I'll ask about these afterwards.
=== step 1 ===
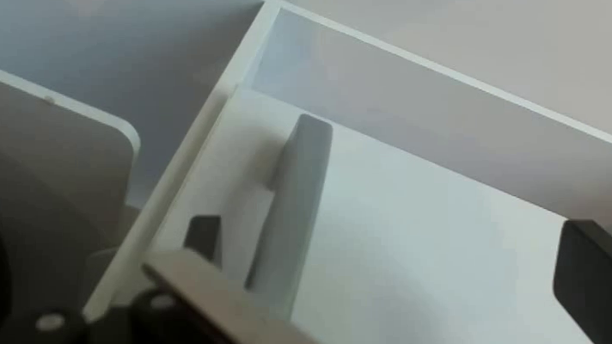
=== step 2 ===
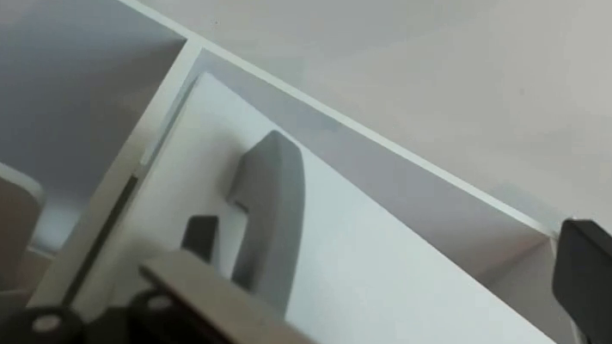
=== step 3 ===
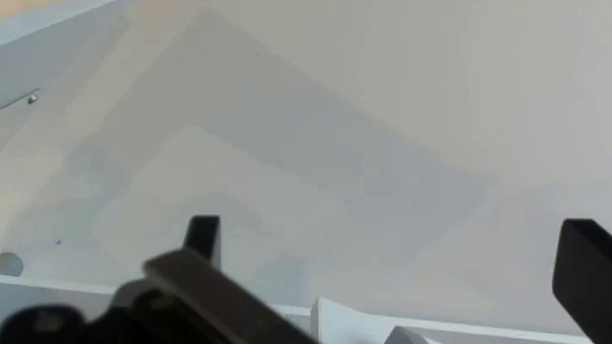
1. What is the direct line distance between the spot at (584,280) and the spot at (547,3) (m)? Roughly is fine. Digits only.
0.30
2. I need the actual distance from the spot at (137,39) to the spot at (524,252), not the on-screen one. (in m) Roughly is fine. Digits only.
0.32
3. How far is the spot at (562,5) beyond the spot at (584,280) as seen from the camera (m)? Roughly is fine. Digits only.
0.26
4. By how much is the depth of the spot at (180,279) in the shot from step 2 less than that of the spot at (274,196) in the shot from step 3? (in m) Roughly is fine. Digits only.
0.35
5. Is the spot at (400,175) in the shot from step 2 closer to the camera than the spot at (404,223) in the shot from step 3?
yes
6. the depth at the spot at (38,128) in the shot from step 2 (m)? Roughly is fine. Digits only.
0.39
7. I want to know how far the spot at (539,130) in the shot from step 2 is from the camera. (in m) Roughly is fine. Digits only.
0.43
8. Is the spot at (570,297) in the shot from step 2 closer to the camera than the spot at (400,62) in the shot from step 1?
yes
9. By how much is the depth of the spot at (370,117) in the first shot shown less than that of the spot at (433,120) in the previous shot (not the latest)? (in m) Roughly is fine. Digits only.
0.07
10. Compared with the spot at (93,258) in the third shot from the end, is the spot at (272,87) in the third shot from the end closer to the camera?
no
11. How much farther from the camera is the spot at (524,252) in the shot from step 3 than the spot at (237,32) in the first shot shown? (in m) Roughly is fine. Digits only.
0.13
